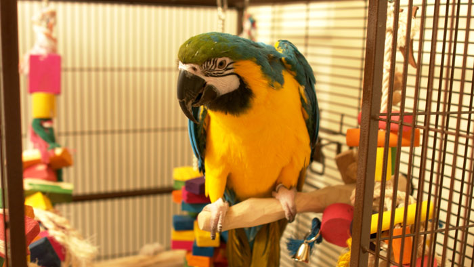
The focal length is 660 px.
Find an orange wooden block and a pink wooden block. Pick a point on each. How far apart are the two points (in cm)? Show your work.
Orange wooden block: at (381, 138), depth ≈ 84.5 cm
Pink wooden block: at (337, 223), depth ≈ 90.2 cm
Difference in the image plane ≈ 12.7 cm
Depth difference = 90.2 - 84.5 = 5.7 cm
Distance = √(difference in the image plane² + depth difference²) = √(12.7² + 5.7²) = 13.9 cm
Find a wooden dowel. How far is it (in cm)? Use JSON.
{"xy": [275, 209], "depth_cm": 95.3}
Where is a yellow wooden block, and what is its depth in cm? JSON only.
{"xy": [401, 216], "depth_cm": 81.5}
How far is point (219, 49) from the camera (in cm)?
83.8
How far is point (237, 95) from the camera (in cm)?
87.5
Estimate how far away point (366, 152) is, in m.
0.751
